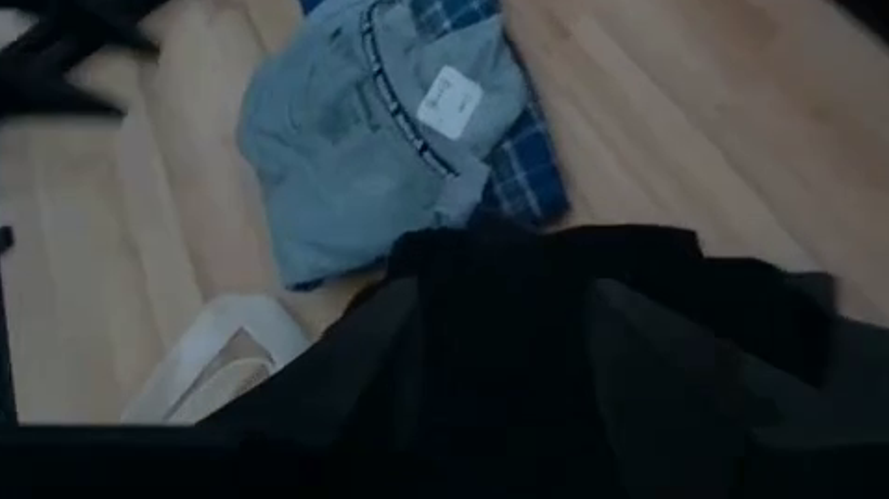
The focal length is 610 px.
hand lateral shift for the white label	1.1 cm left.
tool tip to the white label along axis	33.7 cm.
